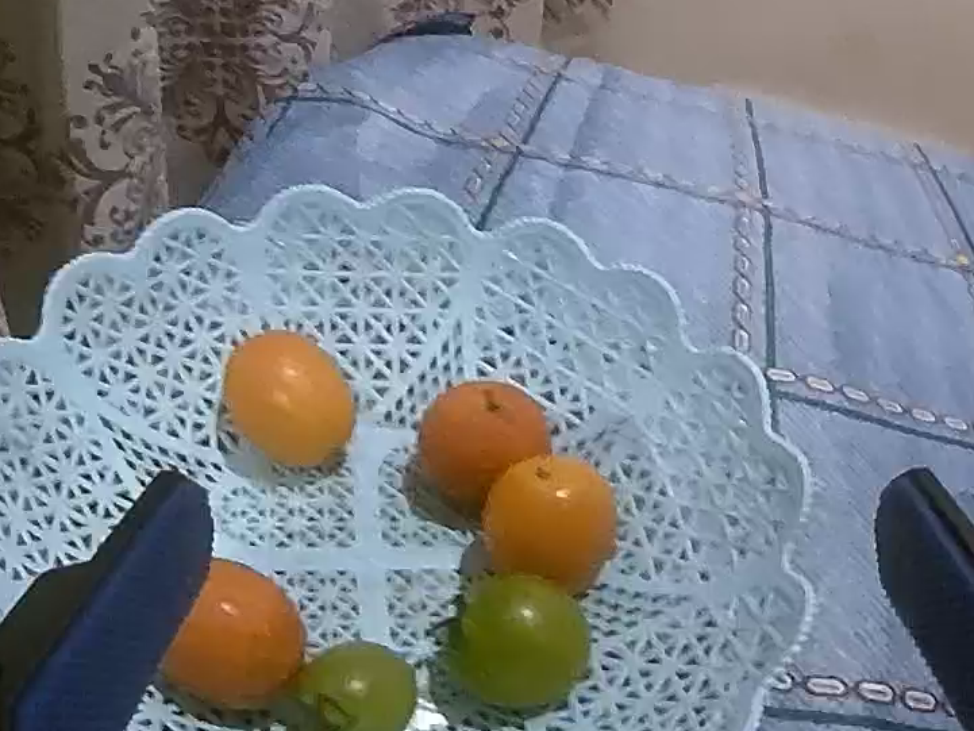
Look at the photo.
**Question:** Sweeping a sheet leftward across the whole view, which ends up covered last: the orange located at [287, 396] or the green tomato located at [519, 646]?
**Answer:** The orange

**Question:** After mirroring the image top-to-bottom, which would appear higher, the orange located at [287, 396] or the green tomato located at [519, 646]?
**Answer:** The green tomato

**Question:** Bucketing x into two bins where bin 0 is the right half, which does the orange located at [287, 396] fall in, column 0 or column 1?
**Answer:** Column 1

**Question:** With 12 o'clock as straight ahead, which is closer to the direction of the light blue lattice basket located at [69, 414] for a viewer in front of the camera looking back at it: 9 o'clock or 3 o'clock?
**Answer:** 3 o'clock

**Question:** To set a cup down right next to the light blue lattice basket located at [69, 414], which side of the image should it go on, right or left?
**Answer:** Left

